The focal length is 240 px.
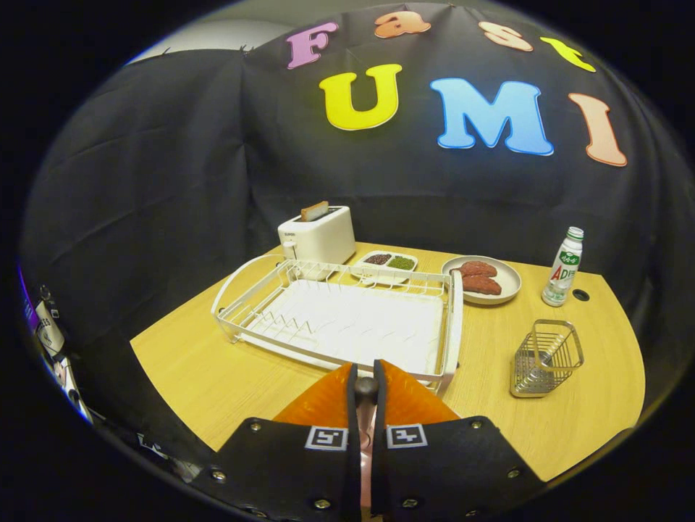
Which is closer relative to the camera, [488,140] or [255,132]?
[488,140]

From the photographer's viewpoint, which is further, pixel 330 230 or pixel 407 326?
pixel 330 230

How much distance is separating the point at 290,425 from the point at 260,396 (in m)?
0.287

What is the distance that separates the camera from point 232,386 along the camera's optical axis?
29.5 centimetres

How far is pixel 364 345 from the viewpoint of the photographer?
1.212ft

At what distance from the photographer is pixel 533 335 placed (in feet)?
0.719

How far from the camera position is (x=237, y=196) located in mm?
907

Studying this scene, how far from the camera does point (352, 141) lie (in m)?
0.714

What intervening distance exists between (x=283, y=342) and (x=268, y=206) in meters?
0.795

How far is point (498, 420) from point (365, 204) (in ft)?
2.533

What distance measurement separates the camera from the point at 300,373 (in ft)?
1.069

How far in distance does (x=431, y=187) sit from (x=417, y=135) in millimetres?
195

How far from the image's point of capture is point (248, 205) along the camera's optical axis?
3.180ft

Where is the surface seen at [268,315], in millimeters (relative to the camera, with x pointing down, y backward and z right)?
(130, -473, -169)

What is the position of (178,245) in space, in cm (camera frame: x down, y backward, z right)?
(-7.7, -74.7, -65.8)

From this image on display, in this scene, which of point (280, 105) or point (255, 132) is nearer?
point (280, 105)

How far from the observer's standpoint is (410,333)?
1.251ft

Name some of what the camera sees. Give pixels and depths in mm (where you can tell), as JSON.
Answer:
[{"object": "wooden table", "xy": [209, 370], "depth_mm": 329}, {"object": "white toaster", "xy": [318, 235], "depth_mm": 561}, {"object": "thin pink plate", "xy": [365, 435]}, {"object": "white bottle", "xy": [564, 267], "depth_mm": 322}, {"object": "small metal wire basket", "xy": [546, 359]}, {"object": "white wire dish rack", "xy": [339, 319]}]
